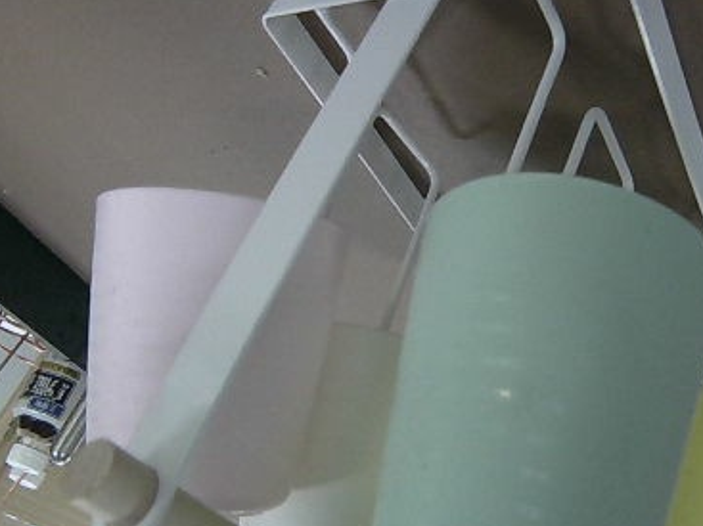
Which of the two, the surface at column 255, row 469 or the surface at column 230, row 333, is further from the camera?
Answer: The surface at column 255, row 469.
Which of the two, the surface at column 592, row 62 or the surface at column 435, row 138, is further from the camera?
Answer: The surface at column 435, row 138.
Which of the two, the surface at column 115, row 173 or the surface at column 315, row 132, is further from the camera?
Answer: The surface at column 115, row 173.
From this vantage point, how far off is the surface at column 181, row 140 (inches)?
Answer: 16.8 inches.
